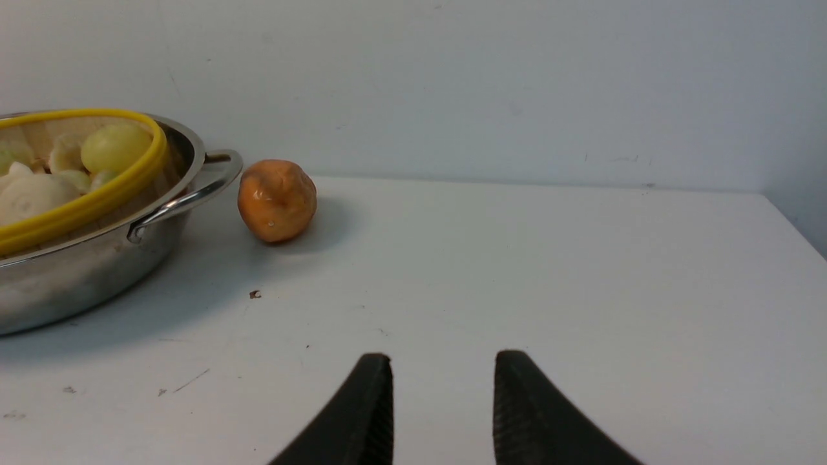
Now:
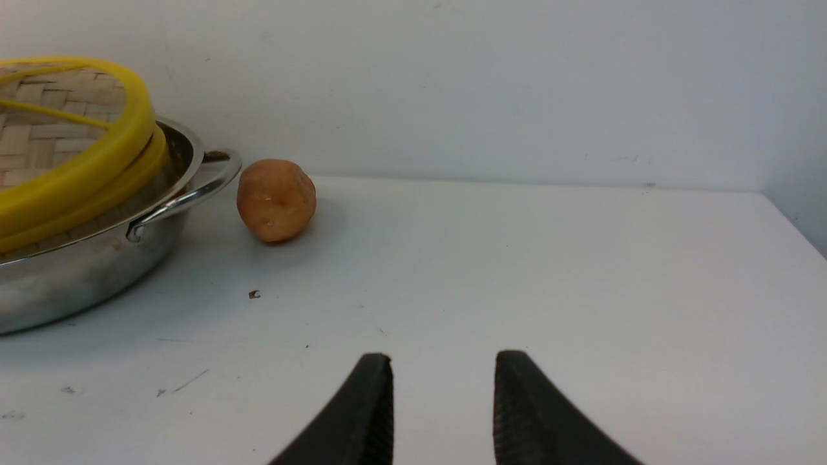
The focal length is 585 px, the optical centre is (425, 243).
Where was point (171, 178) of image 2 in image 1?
[172, 179]
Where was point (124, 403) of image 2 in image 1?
[125, 404]
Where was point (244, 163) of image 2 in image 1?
[245, 163]
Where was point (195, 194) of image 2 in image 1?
[196, 195]
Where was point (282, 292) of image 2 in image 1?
[283, 292]
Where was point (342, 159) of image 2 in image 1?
[343, 160]
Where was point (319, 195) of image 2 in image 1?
[320, 195]
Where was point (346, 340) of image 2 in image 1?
[346, 340]
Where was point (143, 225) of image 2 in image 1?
[144, 226]
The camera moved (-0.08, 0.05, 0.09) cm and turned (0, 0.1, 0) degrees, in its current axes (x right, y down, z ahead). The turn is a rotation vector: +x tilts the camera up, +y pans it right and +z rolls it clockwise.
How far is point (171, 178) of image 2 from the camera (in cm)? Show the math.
Same point in image 1: (172, 179)
Lens distortion: small
Without the rotation = (172, 179) rotated by (0, -0.1, 0) degrees = (171, 179)
Shift in y = 179 − 178 = 1 px, too small to triangulate
Depth ≈ 44.5 cm
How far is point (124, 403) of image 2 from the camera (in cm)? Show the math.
Same point in image 1: (125, 404)
Lens distortion: small
Without the rotation = (125, 404) rotated by (0, -0.1, 0) degrees = (124, 404)
Shift in y = 404 − 403 = 1 px, too small to triangulate
Depth ≈ 33.7 cm
